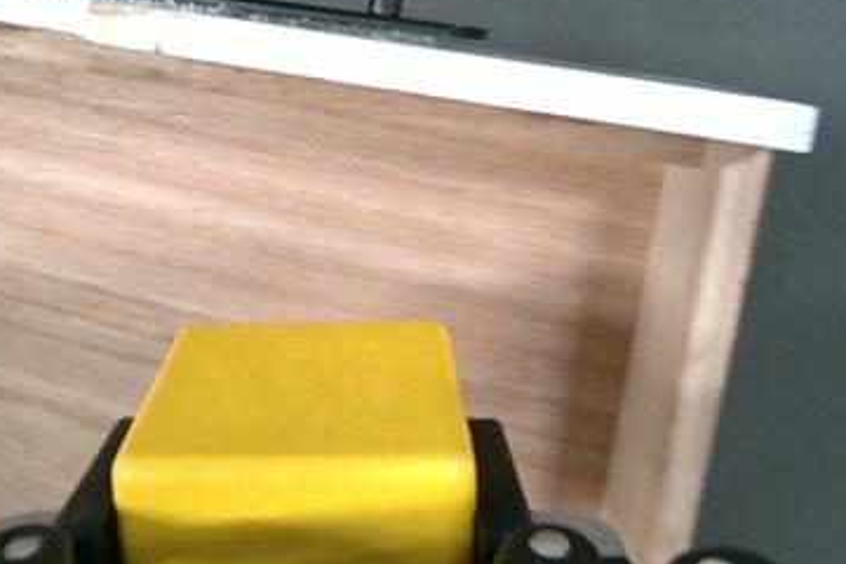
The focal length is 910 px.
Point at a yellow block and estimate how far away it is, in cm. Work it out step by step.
Pixel: (292, 471)
Edge pixels: (118, 520), (471, 520)
Apparent size = 471 - 118 = 353 px
Real size ≈ 4.6 cm
Depth = focal length · real size / apparent size = 910 · 4.6 / 353 = 11.9 cm
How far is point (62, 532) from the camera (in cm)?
12.1
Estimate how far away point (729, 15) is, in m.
0.332
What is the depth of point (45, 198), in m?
0.254
